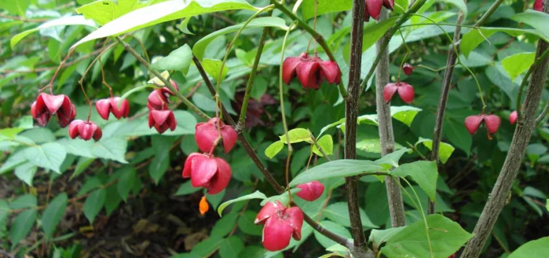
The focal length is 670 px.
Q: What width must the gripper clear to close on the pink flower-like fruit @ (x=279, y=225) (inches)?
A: approximately 0.5 in
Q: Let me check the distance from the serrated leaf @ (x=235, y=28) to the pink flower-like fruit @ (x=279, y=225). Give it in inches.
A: approximately 2.3 in
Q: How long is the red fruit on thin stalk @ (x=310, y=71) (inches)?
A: approximately 0.7 in
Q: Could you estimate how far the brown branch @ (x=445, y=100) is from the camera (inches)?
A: approximately 9.8 in
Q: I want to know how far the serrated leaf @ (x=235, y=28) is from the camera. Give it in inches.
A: approximately 7.4 in
